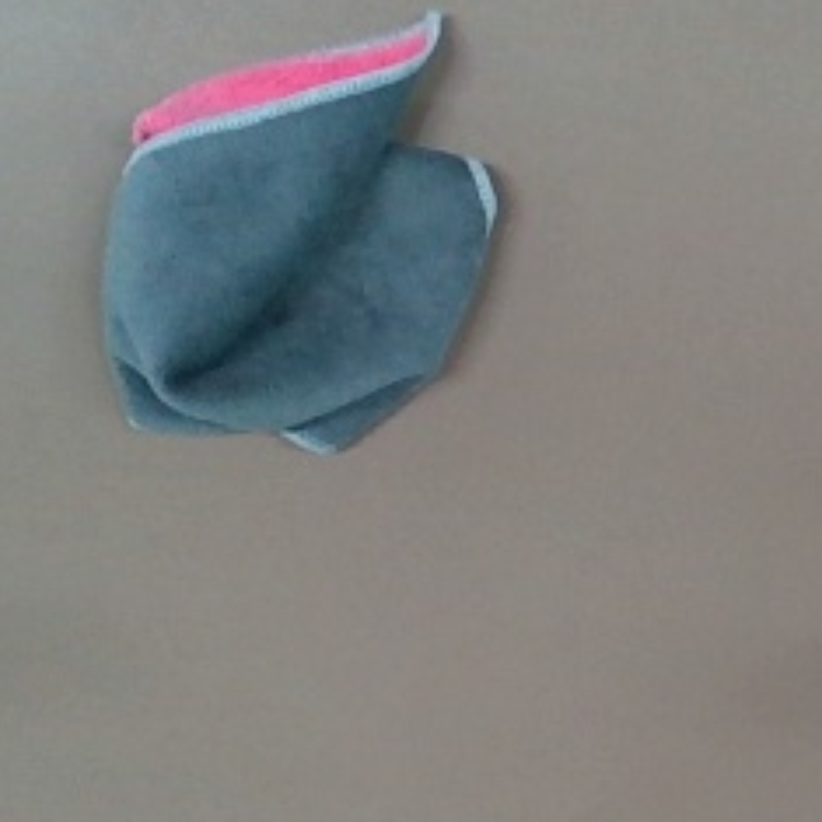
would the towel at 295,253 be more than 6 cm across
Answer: Yes.
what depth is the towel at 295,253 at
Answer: Roughly 521 mm.
